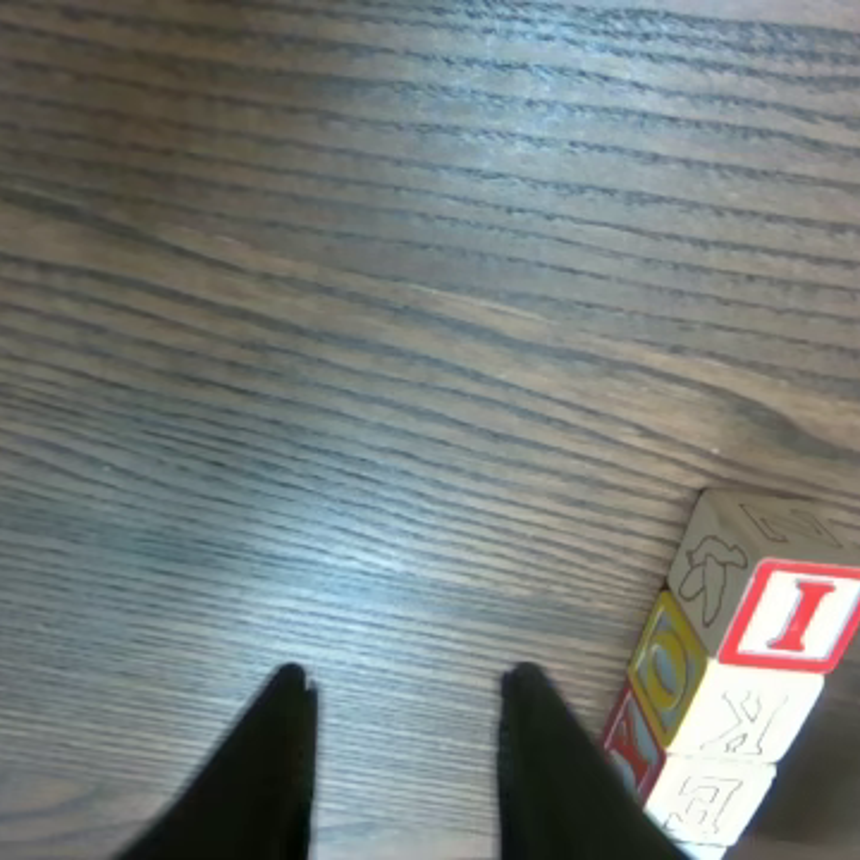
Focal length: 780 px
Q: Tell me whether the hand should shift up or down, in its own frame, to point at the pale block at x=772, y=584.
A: down
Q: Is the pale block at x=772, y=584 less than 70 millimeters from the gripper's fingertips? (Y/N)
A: N
